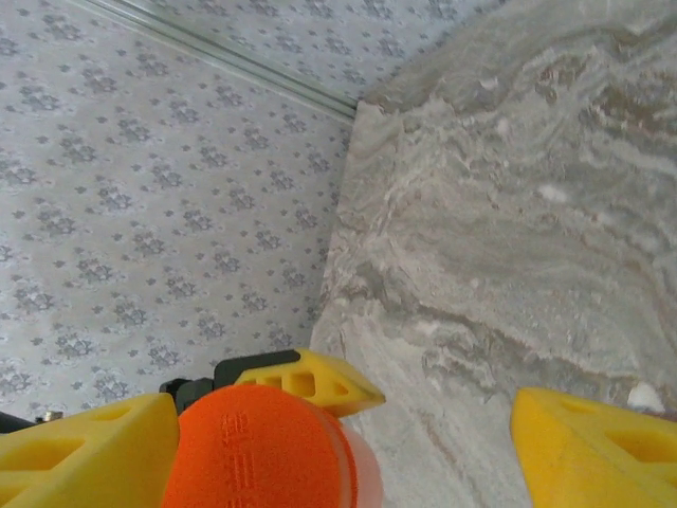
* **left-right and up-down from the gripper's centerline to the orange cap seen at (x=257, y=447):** Left by 0.8 inches, then down by 0.5 inches.
